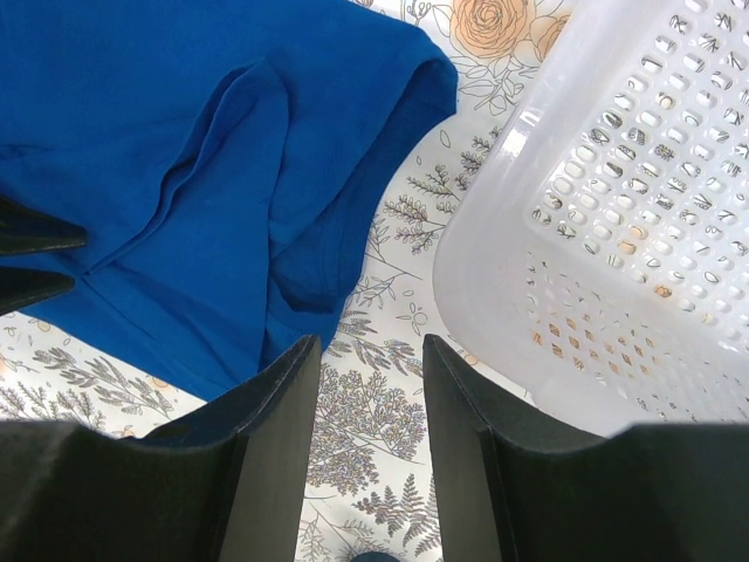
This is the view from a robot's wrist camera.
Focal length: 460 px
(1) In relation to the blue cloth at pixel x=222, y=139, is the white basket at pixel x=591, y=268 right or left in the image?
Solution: Right.
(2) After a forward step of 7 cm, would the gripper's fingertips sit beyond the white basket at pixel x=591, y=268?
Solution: No.
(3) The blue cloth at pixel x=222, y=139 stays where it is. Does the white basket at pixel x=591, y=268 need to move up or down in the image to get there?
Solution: Up.
